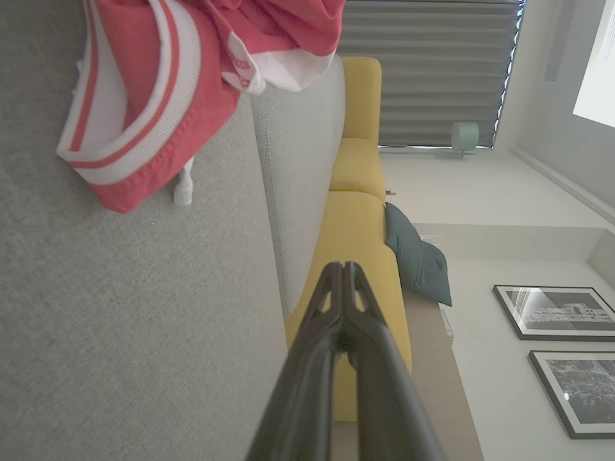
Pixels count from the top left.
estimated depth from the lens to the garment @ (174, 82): 13.4 centimeters
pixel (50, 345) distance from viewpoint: 13.9 centimeters
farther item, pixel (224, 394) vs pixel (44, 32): Pixel (224, 394)
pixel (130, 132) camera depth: 13.3 centimeters
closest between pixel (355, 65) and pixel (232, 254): Pixel (232, 254)
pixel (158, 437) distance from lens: 20.3 centimeters
